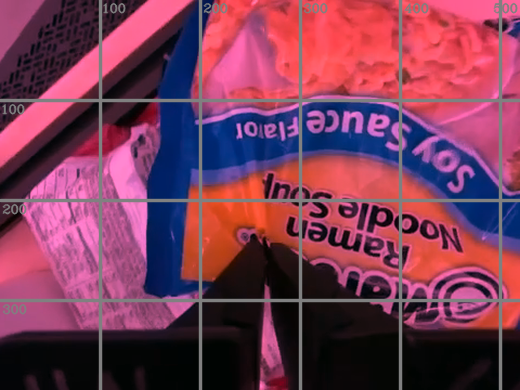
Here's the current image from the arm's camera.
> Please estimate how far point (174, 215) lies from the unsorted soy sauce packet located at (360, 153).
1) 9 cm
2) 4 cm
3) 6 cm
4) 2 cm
3
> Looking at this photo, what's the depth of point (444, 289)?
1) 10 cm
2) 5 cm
1
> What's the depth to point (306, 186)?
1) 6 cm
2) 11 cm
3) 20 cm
2
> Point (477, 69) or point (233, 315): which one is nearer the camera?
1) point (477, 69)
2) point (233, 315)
2
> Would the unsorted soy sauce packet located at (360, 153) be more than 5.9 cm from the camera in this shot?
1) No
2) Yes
2
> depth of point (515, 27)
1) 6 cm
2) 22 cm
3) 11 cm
3
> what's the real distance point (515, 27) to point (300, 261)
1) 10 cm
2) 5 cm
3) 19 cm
1
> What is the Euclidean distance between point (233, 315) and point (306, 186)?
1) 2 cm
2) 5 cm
2
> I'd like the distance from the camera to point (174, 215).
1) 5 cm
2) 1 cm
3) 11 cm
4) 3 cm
3
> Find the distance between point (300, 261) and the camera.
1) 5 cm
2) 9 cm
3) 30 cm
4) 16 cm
2
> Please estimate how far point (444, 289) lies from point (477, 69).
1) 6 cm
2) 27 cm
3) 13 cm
1
